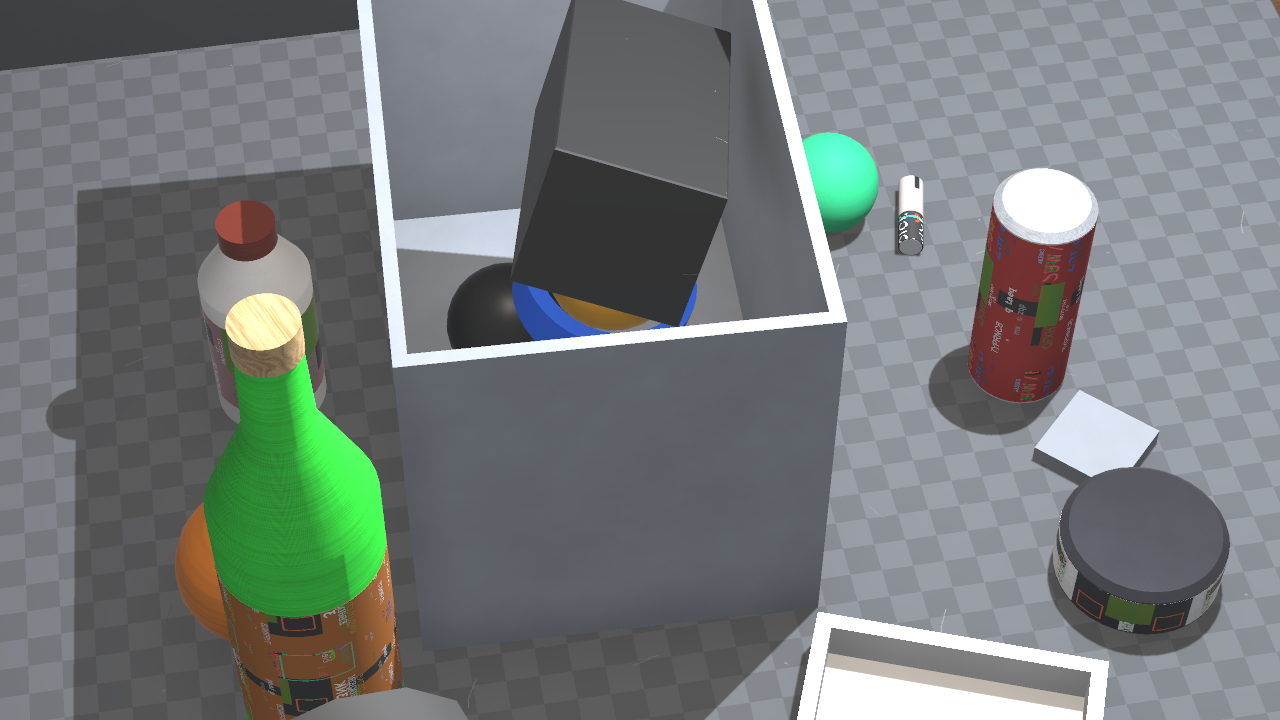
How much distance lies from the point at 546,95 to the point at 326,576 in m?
0.309

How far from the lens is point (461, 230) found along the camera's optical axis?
1447 millimetres

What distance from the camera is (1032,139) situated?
4.925ft

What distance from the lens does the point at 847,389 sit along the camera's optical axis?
1377 millimetres

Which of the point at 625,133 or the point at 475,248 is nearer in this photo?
the point at 625,133

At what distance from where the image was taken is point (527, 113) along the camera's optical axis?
1402 millimetres

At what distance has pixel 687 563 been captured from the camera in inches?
48.82

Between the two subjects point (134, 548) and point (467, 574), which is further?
point (134, 548)

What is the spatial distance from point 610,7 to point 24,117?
42.3cm

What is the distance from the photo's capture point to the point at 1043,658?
123.5 cm

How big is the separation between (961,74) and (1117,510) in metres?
0.359

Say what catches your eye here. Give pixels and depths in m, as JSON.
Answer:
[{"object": "tile", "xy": [1094, 439], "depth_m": 1.344}]

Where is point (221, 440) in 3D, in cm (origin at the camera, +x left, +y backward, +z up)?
(22.3, -135.2, -4.3)

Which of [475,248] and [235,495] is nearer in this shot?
[235,495]

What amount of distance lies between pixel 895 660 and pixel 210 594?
336mm

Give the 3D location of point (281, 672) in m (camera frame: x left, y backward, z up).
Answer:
(0.160, -1.134, -0.139)

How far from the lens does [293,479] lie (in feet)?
3.455

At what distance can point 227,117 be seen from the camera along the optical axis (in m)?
1.510
